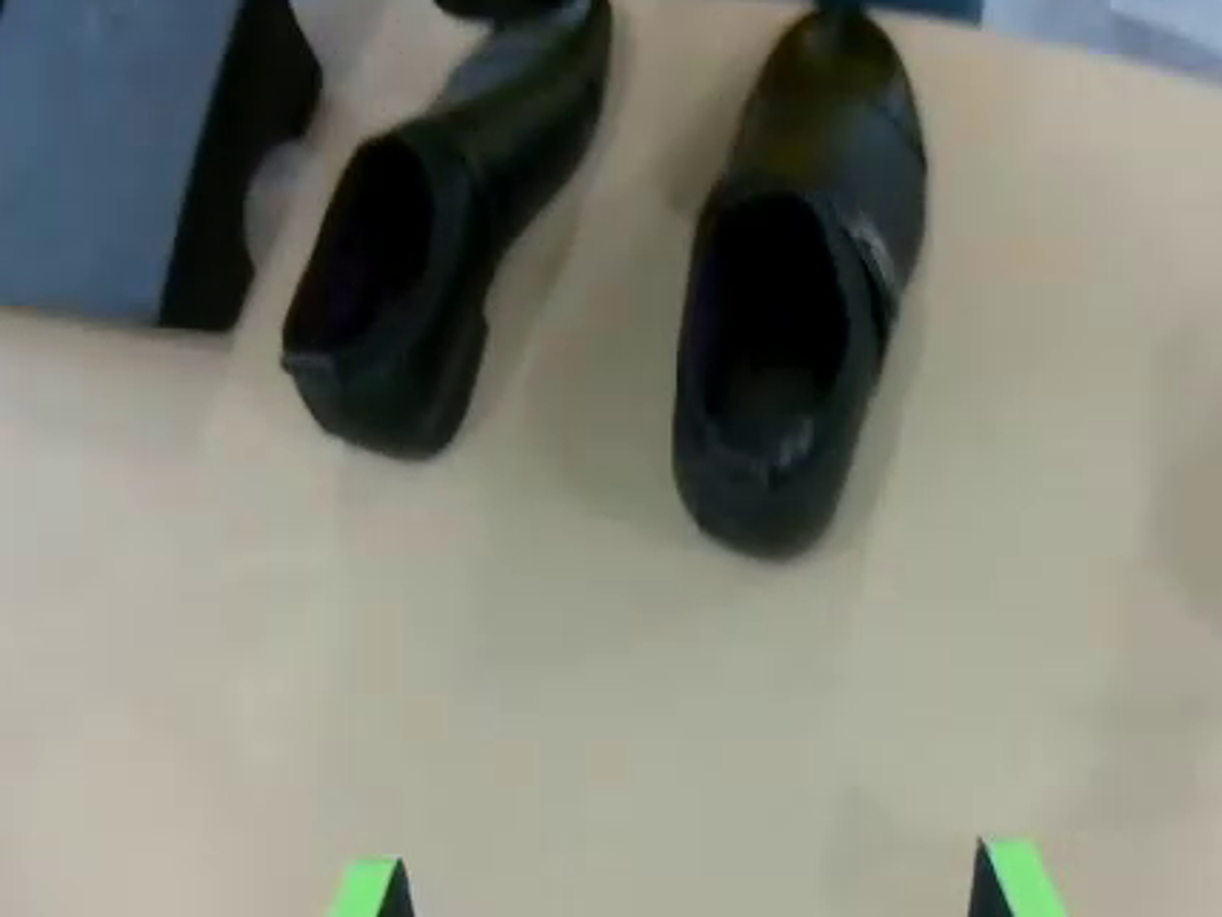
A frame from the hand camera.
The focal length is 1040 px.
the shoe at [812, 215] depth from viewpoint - 37.1 cm
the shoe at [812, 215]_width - 8.0 cm
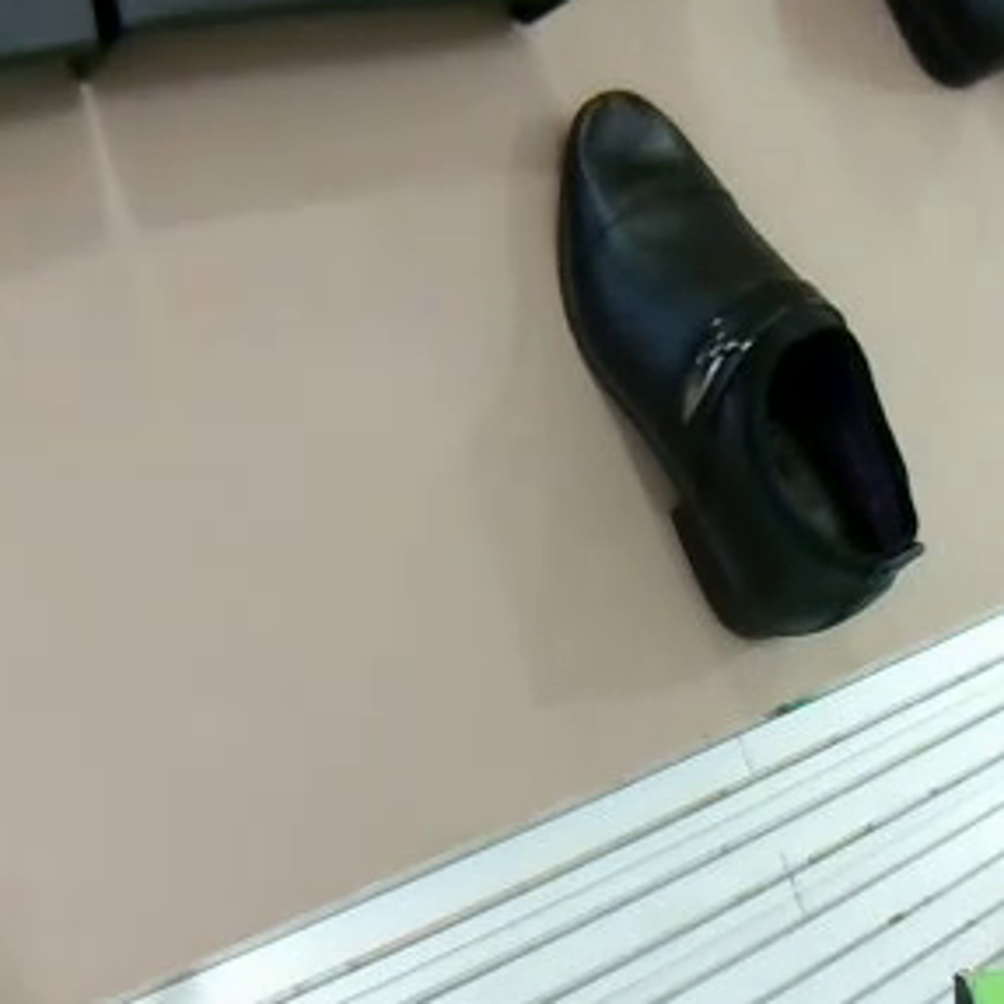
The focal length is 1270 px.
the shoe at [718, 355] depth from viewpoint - 51.1 cm
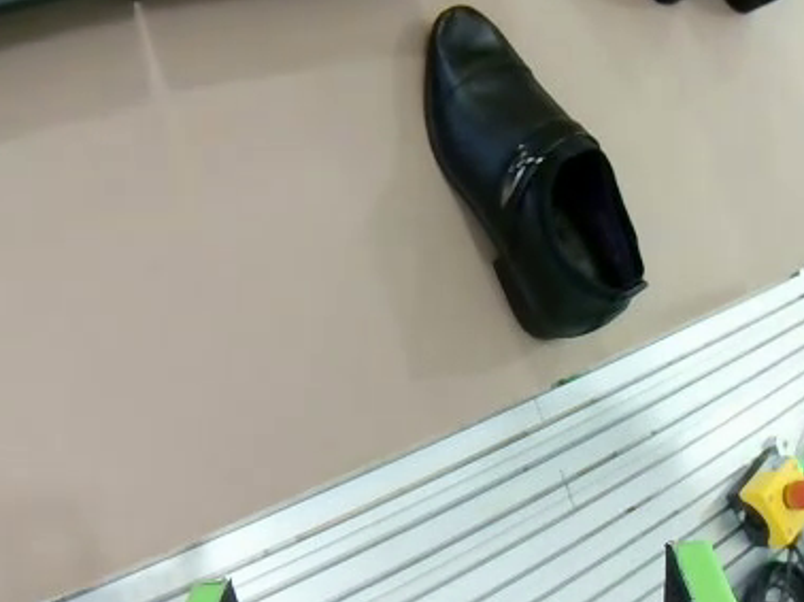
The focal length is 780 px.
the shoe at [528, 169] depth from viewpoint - 50.6 cm
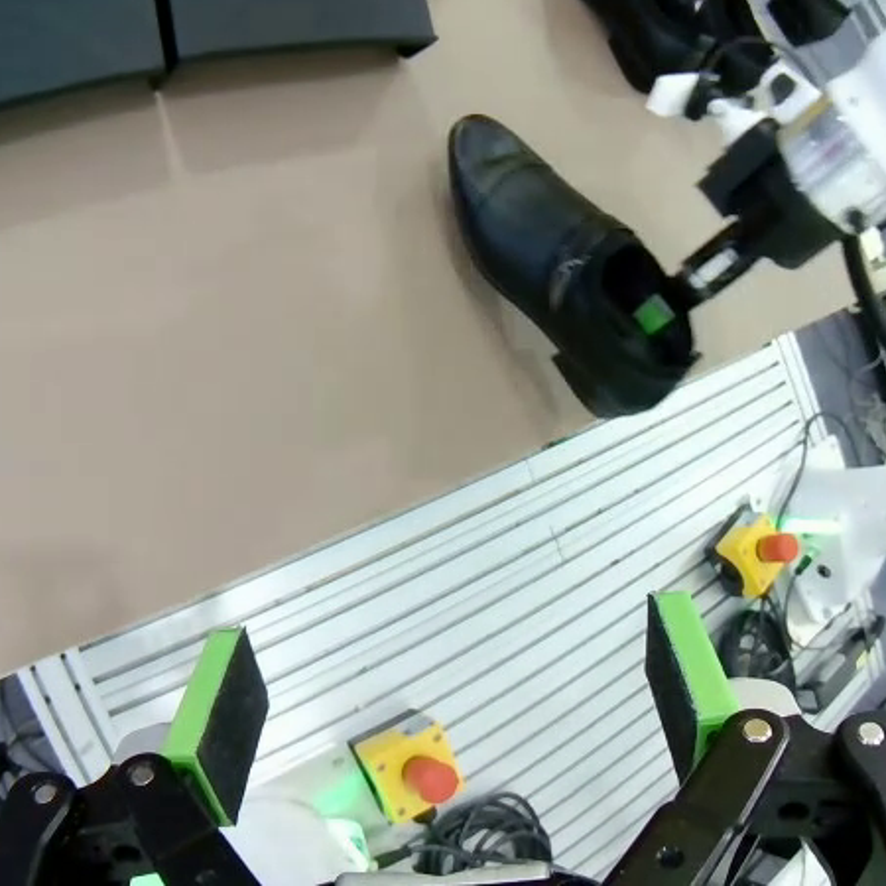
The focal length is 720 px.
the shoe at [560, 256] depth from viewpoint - 49.9 cm
